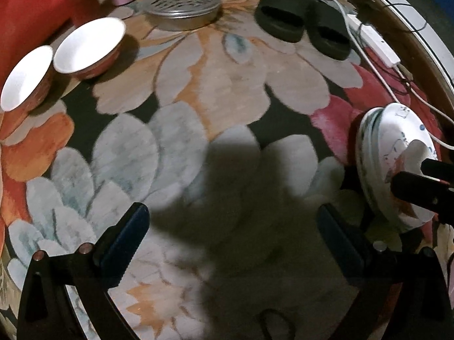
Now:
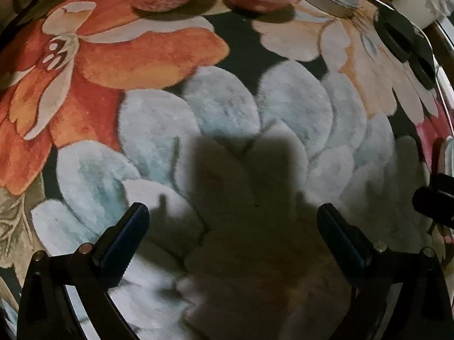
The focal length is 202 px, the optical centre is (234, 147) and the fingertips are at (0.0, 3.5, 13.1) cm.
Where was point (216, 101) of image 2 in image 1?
[67, 177]
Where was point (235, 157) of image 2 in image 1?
[82, 217]
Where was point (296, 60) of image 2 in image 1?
[125, 111]
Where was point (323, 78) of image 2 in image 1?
[152, 118]
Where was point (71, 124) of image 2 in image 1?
[9, 210]
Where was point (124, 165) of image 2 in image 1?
[35, 231]
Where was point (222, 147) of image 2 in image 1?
[74, 211]
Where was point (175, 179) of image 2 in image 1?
[57, 236]
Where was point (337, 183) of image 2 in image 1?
[166, 225]
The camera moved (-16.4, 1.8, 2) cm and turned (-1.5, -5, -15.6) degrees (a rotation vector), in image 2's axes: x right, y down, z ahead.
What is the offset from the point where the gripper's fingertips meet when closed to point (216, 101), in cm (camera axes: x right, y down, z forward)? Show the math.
Same point in image 1: (67, 177)
Lens distortion: too large to triangulate
Depth by eye ≈ 17.0 cm
Right of the camera ≈ -1.6 cm
Down from the camera ≈ -4.0 cm
Offset = (right, down, depth) − fingertips = (-1.6, -4.0, 17.0) − (0.0, 3.5, 13.1) = (-1.6, -7.5, 3.9) cm
Would closing now pinch that exact spot? no
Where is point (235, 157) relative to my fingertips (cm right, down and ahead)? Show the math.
Same point in image 1: (82, 217)
Lens distortion: too large to triangulate
Depth by eye ≈ 15.9 cm
Right of the camera = (x − centre x) × depth / focal length = (235 − 234) × 15.9 / 202 = 0.1 cm
Down from the camera = (y − centre y) × depth / focal length = (157 − 147) × 15.9 / 202 = 0.8 cm
Offset = (right, down, depth) − fingertips = (0.1, 0.8, 15.9) − (0.0, 3.5, 13.1) = (0.1, -2.7, 2.8) cm
Would closing now pinch that exact spot? no
